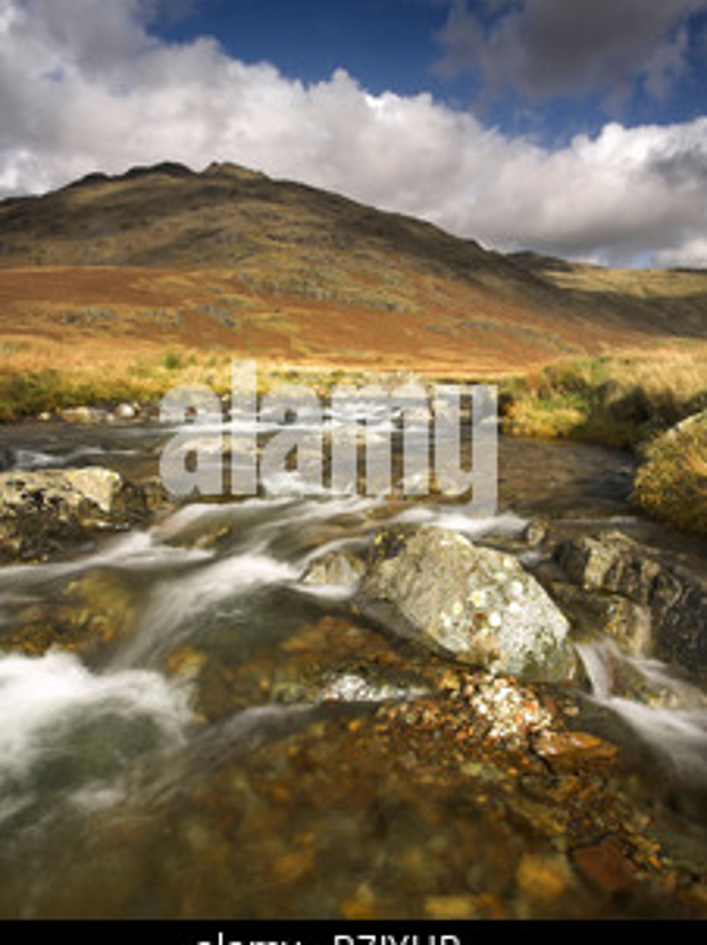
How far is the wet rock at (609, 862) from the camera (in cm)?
252.5
